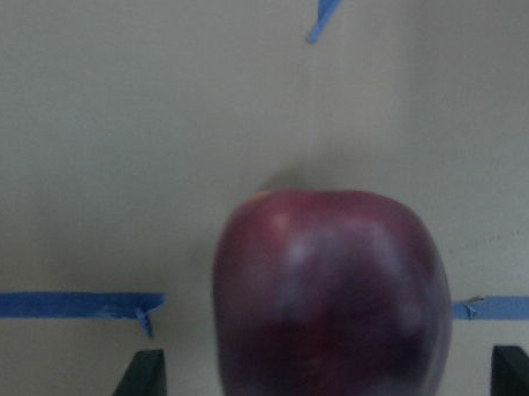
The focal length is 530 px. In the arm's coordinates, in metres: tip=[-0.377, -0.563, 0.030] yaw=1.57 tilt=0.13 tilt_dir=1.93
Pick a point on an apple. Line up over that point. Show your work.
Apple: pixel (332, 317)
Spot straight below the gripper: (316, 341)
Error right in the image ≈ 0.006 m
Error up in the image ≈ 0.008 m
Image right, in the arm's axes = (cos(yaw), sin(yaw)) = (cos(1.57), sin(1.57)) = (0.001, 1.000)
Image up, in the arm's axes = (-sin(yaw), cos(yaw)) = (-1.000, 0.001)
Move = error right × image right + error up × image up = 0.006 × (0.001, 1.000) + 0.008 × (-1.000, 0.001) = (-0.008, 0.006) m
Goal = tip + move = (-0.377, -0.563) + (-0.008, 0.006) = (-0.385, -0.557) m
Length of the move = √((-0.008)² + 0.006²) = 0.010 m
Lined up before the move (within 0.02 m)? 0.010 < 0.02, so yes
